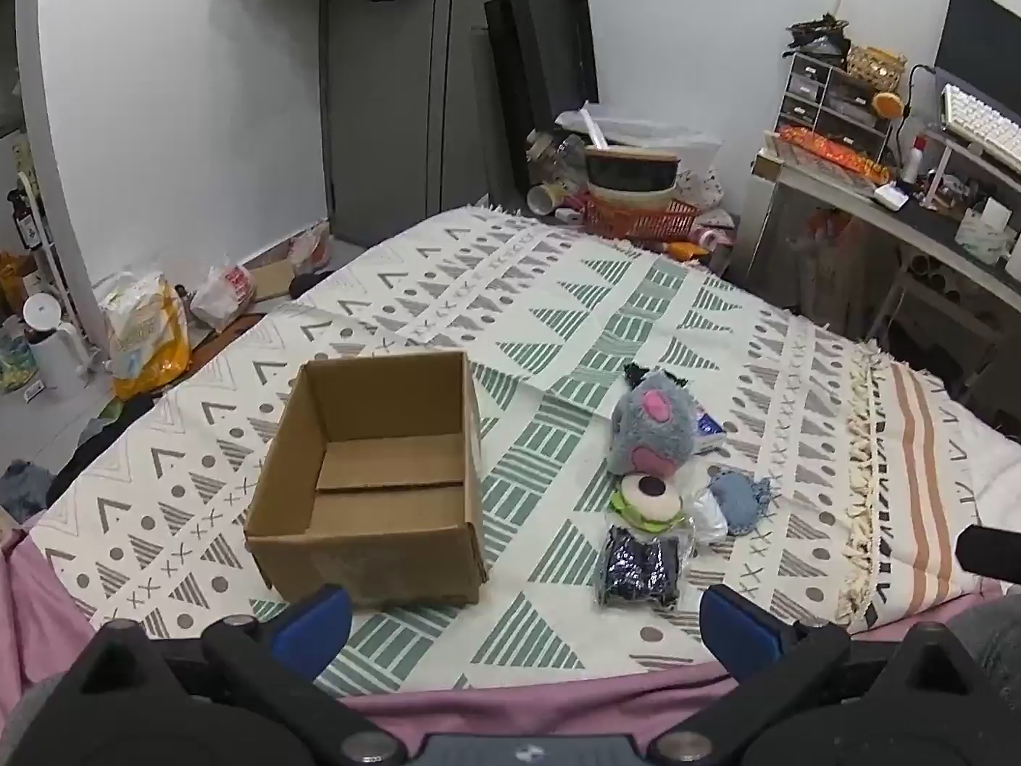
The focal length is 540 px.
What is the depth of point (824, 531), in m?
0.46
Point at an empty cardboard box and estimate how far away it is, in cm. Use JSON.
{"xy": [371, 477], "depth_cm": 47.3}
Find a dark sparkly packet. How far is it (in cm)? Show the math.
Pixel: (639, 568)
Edge pixels: (597, 564), (680, 578)
Apparent size = √((680 - 597)² + (578 - 564)²) = 84 px
True size ≈ 6.6 cm
Distance = focal length × true size / apparent size = 540 × 6.6 / 84 = 42.4 cm
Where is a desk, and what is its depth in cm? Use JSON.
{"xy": [904, 221], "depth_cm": 57.5}
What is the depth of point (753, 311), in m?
0.71
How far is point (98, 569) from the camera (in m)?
0.38
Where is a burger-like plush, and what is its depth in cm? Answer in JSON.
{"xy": [646, 503], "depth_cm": 44.3}
